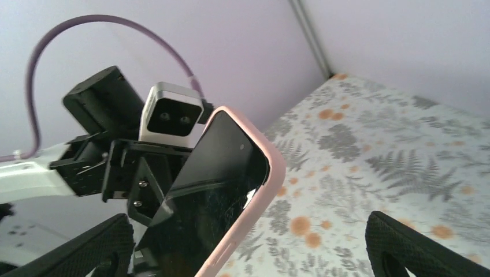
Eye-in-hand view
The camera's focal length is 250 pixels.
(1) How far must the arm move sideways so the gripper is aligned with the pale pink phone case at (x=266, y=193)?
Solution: 7 mm right.
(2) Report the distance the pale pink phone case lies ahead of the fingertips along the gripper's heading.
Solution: Around 21 mm.
